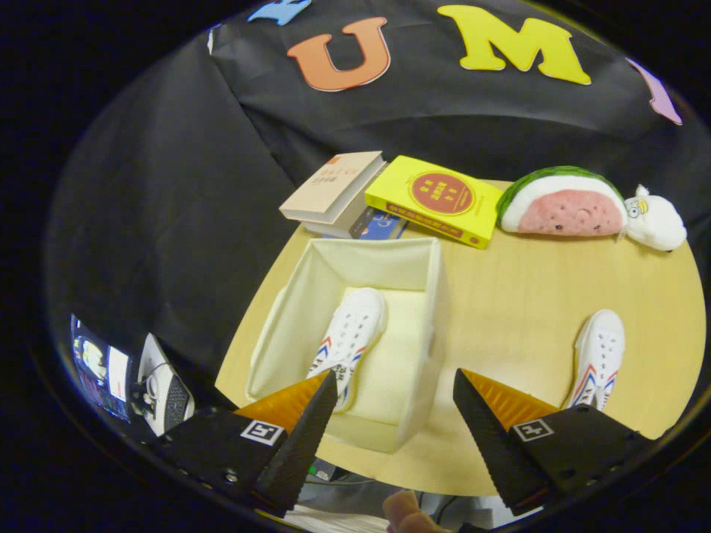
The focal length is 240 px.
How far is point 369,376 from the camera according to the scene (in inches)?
13.08

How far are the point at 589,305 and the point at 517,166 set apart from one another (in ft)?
1.541

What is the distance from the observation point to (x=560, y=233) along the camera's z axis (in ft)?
1.080

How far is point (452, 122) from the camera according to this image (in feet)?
1.569

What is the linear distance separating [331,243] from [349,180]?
0.251 m

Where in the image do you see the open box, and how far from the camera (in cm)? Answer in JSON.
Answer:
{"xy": [435, 311], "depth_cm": 23.1}

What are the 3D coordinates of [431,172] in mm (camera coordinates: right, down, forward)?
(160, -242, 474)

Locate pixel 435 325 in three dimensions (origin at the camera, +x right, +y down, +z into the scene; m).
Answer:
(0.084, 0.073, 0.237)

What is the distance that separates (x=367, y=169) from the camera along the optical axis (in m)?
0.531

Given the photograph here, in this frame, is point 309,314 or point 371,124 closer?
point 309,314

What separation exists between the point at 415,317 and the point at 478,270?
151 millimetres

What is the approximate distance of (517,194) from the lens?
35.0cm

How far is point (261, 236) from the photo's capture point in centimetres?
90.1

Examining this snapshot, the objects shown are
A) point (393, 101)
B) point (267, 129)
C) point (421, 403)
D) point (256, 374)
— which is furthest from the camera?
point (267, 129)

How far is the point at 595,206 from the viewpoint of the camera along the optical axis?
252 mm

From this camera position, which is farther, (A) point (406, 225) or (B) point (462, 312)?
(A) point (406, 225)

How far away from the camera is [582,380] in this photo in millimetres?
175

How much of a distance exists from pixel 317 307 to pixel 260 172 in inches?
28.62
